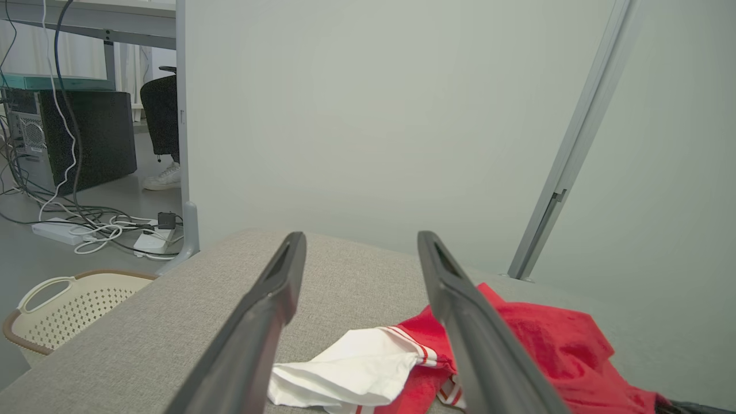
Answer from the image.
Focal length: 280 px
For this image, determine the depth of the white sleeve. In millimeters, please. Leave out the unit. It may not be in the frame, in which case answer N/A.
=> 210
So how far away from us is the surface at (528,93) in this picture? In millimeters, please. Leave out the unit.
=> 631
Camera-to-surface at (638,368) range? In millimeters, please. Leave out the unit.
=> 309
